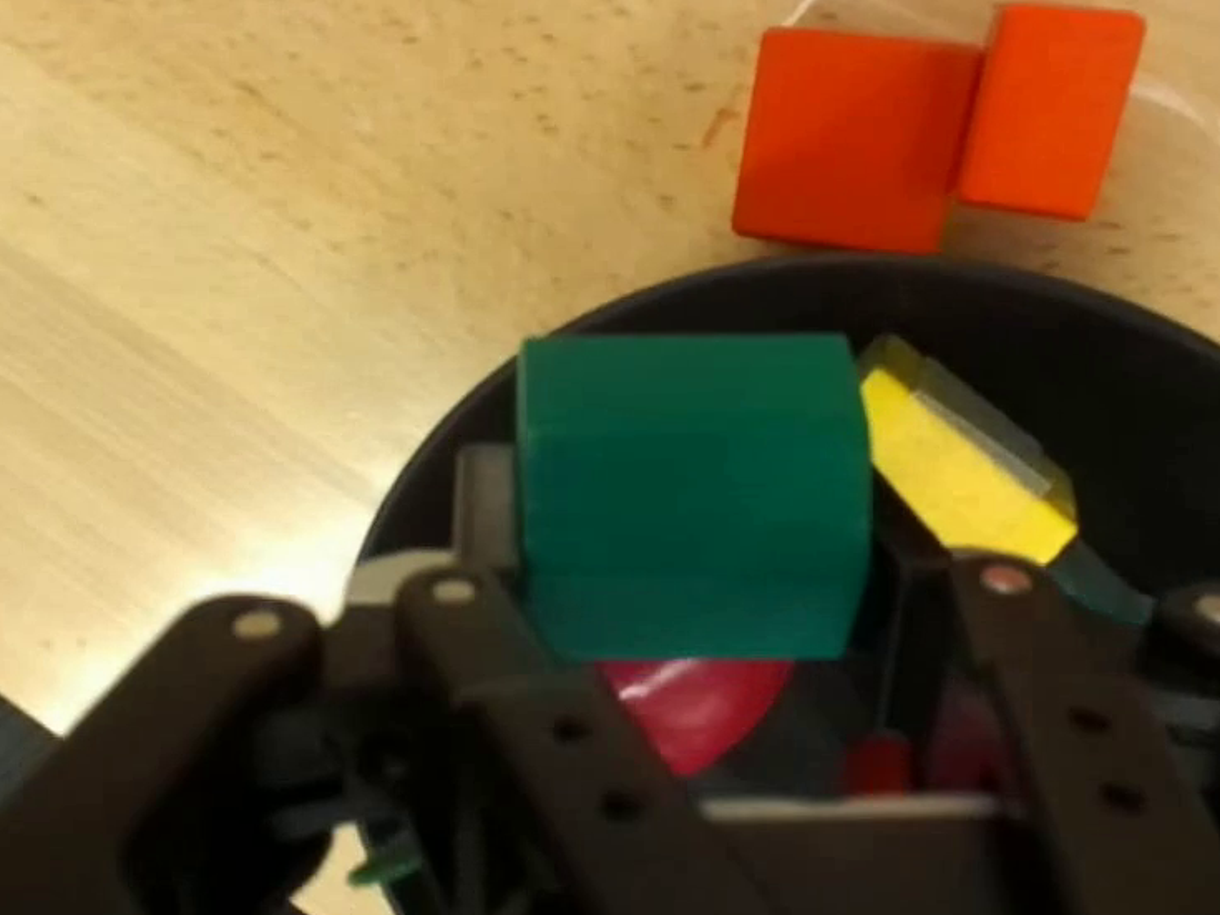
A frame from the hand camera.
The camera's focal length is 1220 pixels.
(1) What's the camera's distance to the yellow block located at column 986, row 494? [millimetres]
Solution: 191 mm
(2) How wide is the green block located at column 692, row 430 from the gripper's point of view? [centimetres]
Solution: 4.2 cm
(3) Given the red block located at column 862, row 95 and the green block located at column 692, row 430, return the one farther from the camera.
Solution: the red block
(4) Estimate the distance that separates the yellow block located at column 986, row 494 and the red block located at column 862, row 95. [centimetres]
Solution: 6.5 cm
